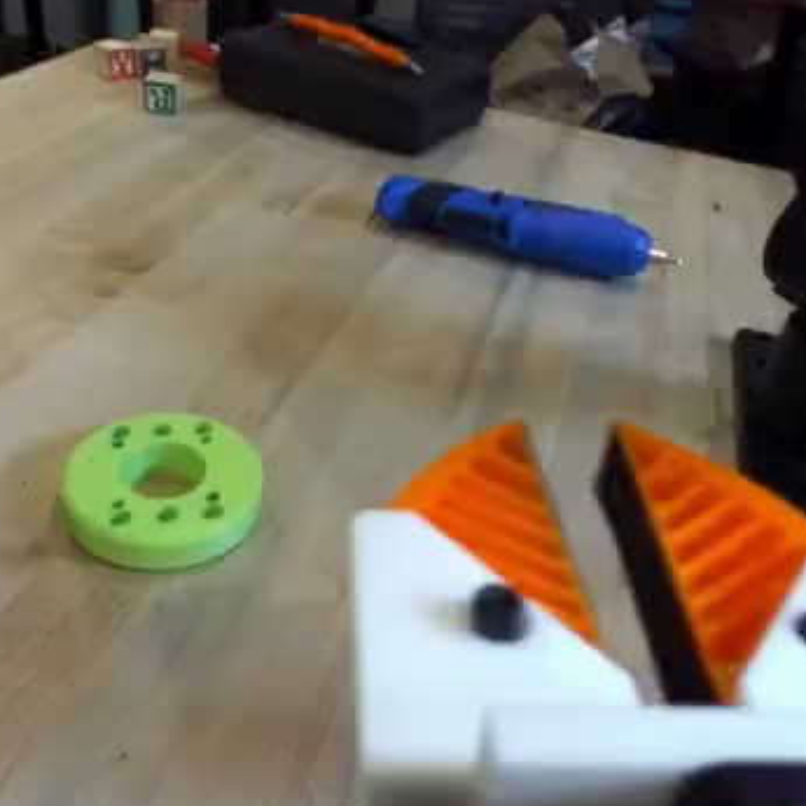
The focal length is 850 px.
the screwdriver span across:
45 mm
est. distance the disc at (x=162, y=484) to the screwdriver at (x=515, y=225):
345 mm
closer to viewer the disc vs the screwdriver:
the disc
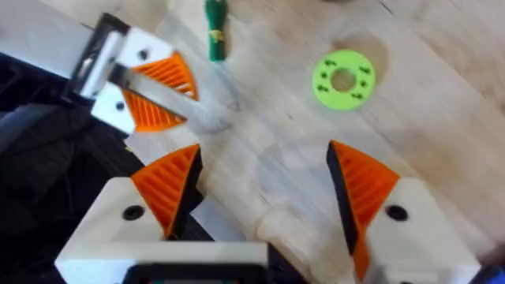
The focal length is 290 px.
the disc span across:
88 mm
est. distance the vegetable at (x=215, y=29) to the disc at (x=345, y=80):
216 mm
